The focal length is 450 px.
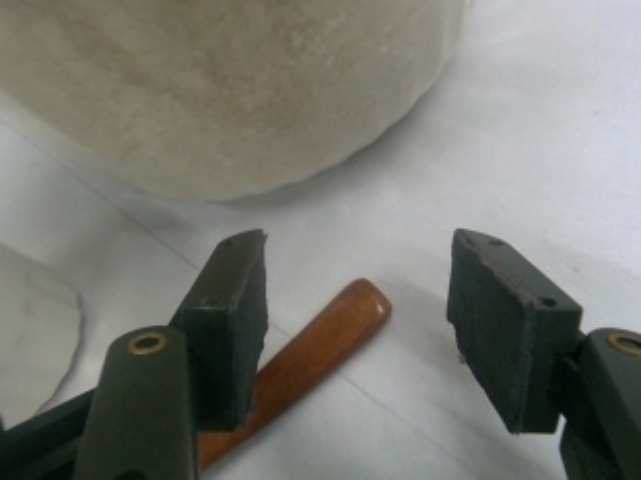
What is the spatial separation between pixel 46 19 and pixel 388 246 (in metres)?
0.10

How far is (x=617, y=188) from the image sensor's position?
0.13m

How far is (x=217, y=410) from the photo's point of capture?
0.07 meters

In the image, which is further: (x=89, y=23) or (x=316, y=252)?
(x=316, y=252)

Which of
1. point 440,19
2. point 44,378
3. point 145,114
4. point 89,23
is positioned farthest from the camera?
point 44,378

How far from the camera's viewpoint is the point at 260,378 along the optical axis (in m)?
0.13

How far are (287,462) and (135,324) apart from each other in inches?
2.88

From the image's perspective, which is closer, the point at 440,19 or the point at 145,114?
the point at 145,114

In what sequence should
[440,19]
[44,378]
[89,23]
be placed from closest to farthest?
[89,23], [440,19], [44,378]

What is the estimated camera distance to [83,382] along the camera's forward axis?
153 mm

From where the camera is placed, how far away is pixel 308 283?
0.477 feet

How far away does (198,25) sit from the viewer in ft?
0.28

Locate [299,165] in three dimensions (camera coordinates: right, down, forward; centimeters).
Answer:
(-0.6, -2.2, 13.3)

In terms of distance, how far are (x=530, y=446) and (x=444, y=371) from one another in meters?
0.03

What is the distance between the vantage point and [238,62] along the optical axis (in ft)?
0.31

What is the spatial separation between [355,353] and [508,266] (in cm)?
6.2

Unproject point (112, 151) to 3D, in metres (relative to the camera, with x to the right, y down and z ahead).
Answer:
(-0.055, -0.024, 0.119)

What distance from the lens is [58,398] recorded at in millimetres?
152

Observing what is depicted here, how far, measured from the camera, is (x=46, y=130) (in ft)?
0.38

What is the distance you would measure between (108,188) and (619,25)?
20.5 centimetres

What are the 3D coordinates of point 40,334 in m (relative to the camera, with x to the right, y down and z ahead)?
(-0.089, 0.030, 0.141)

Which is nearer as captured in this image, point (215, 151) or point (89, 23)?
point (89, 23)

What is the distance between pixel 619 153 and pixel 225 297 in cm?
12.7
